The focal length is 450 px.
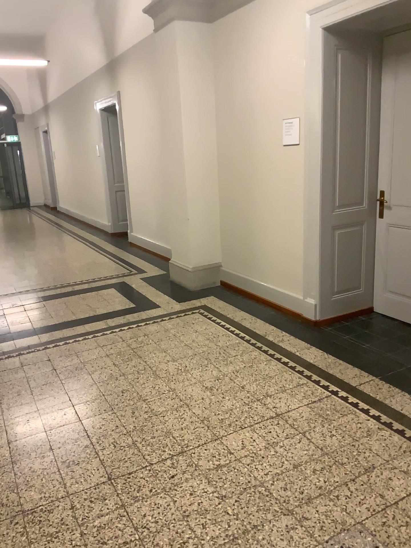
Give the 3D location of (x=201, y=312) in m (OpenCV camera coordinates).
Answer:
(-0.03, 0.43, 4.37)

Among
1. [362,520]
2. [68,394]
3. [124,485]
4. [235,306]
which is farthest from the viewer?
[235,306]

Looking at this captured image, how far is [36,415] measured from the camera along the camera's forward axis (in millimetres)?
2758

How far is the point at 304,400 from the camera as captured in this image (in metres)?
2.77

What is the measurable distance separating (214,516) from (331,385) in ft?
4.24

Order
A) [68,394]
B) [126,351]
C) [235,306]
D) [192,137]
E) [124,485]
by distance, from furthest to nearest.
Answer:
1. [192,137]
2. [235,306]
3. [126,351]
4. [68,394]
5. [124,485]

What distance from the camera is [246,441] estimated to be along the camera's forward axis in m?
2.41

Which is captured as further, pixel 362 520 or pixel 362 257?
pixel 362 257

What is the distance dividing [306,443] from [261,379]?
73cm

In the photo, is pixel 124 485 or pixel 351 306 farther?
pixel 351 306

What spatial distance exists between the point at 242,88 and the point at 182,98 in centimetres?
68

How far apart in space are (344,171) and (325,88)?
2.25 feet

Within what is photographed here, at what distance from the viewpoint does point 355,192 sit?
3.82 m

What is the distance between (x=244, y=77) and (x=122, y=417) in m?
3.25

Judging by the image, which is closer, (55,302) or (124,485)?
(124,485)

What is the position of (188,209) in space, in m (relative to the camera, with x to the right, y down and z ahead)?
(-0.17, -0.62, 4.86)

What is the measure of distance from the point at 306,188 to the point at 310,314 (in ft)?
3.59

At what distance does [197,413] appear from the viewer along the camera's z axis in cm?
270

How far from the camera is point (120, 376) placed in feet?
10.5

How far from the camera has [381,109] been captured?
3693 millimetres

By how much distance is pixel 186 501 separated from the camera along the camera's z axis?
6.62 feet

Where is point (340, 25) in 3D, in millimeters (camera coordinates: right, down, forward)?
(984, -1755, 3291)

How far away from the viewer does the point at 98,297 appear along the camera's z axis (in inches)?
195
